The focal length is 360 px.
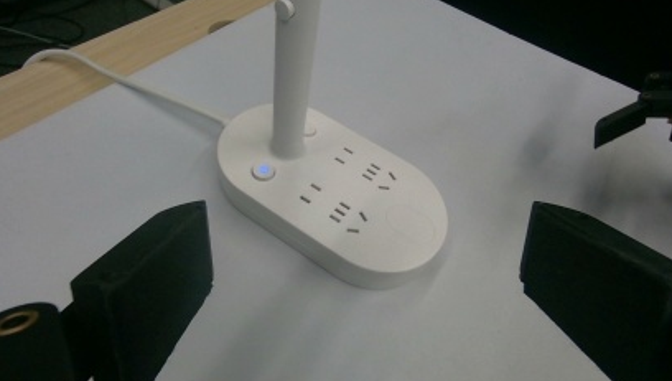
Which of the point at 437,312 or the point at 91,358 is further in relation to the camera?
the point at 437,312

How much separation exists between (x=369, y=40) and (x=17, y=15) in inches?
72.08

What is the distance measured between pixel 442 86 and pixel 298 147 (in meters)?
0.214

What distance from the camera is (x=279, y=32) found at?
0.185m

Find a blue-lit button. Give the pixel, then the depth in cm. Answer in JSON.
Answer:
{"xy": [264, 170], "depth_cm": 24.8}

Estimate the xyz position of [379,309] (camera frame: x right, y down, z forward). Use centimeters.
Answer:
(2.9, 7.9, 23.9)

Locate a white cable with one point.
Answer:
(124,83)

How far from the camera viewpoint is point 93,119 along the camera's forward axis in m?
0.292

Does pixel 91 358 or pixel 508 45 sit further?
pixel 508 45

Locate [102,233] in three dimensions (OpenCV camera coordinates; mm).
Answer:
(-157, 29, 238)

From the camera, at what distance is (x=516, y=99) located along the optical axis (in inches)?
15.71

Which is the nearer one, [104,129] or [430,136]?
[104,129]

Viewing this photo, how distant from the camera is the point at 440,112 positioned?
0.365 meters

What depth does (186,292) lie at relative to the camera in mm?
80

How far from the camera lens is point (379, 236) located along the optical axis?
9.24 inches

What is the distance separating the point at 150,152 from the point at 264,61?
15.3 centimetres

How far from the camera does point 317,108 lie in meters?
0.339

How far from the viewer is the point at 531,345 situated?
24.1 cm

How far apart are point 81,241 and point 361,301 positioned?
19.0cm
